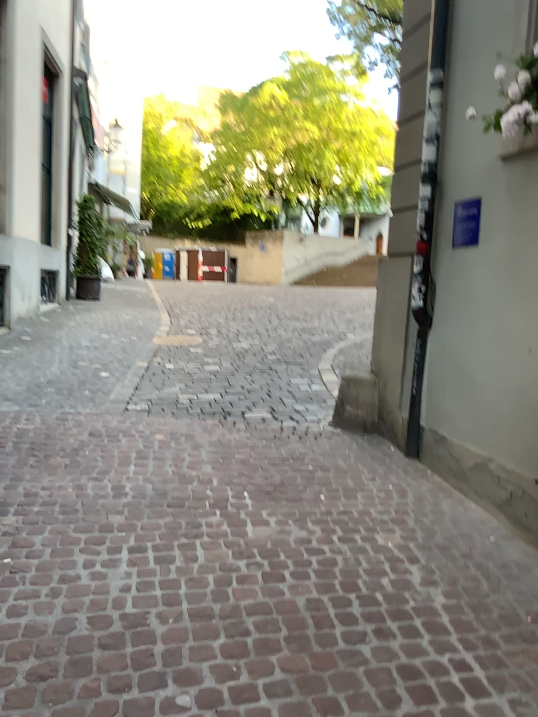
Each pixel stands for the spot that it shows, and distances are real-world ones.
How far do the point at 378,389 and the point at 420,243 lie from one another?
1.15m

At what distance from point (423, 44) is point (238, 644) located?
3907 millimetres

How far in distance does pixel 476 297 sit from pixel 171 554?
2.20 meters

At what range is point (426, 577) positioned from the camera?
8.56 ft

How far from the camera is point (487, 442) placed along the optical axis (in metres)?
3.34

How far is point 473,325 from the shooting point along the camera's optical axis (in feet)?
11.4

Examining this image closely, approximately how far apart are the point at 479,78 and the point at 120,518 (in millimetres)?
3179

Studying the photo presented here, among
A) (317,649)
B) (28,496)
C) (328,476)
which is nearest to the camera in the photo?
(317,649)

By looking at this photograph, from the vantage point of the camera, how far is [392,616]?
2309 mm

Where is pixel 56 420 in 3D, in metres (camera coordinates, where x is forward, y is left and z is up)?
(4.57, 1.63, -0.53)

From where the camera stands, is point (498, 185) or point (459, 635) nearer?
point (459, 635)

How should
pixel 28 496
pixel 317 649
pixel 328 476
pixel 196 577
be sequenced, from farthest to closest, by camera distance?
pixel 328 476
pixel 28 496
pixel 196 577
pixel 317 649

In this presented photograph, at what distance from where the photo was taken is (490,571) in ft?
8.85

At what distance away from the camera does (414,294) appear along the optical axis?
407cm

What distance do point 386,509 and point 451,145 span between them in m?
2.29

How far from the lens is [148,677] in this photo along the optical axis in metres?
1.93

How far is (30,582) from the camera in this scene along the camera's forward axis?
243 centimetres

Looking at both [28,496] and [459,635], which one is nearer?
[459,635]

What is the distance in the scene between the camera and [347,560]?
271 cm

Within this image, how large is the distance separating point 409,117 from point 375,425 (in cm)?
228

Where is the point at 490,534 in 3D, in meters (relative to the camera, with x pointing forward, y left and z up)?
(3.05, -1.14, -0.94)

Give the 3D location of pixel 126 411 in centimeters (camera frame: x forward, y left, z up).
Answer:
(481, 115, -49)
